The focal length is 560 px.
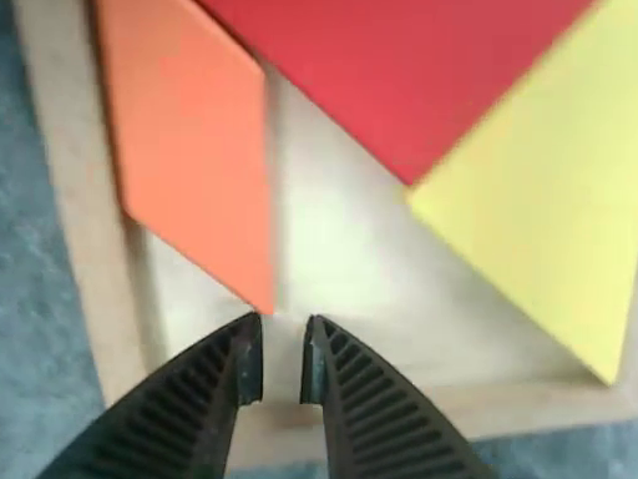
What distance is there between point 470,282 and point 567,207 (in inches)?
1.02

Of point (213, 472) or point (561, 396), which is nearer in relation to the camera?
point (213, 472)

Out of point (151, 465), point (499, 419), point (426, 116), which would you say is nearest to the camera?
point (151, 465)

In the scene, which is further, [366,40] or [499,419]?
[499,419]

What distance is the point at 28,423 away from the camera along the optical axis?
125 millimetres

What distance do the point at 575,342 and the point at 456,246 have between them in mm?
39

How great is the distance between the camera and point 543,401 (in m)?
0.137

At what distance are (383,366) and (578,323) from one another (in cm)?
5.0

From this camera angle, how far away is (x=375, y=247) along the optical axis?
0.401ft

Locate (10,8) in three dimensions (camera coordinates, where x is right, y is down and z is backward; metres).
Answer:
(-0.053, -0.040, -0.095)

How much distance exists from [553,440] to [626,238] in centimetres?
6.4

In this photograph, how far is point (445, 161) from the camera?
0.351 feet

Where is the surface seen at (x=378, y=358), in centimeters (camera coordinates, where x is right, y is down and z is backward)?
(1.1, 2.2, -10.7)

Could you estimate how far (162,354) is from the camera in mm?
122

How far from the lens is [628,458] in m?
0.164

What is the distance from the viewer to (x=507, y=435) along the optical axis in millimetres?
153

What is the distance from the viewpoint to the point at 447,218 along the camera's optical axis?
11.1 centimetres

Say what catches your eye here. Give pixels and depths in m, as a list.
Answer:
- red triangle (393, 33): 0.097 m
- bare tray floor (343, 246): 0.121 m
